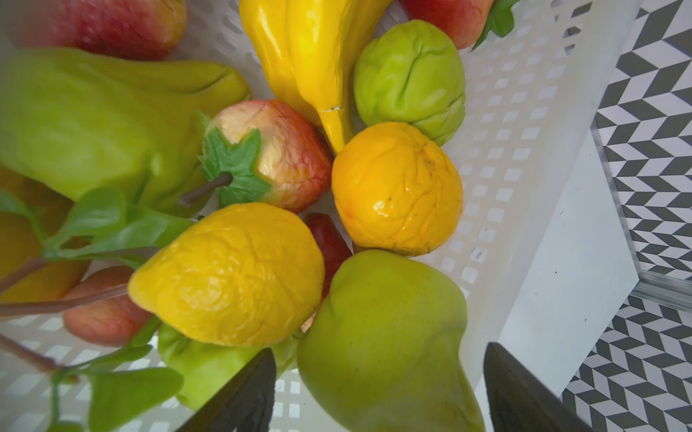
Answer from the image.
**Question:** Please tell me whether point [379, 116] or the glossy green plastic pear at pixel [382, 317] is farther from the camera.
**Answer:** Point [379, 116] is the more distant one.

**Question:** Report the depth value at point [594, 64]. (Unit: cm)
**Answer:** It's 11.4 cm away.

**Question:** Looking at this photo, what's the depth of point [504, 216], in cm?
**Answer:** Somewhere near 12.4 cm.

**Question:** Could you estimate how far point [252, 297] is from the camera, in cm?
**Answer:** Its depth is about 8.3 cm.

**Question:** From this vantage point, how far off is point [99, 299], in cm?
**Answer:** Its depth is about 10.1 cm.

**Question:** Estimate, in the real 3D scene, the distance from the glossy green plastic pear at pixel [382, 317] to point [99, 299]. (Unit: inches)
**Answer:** Roughly 4.7 in in a straight line.

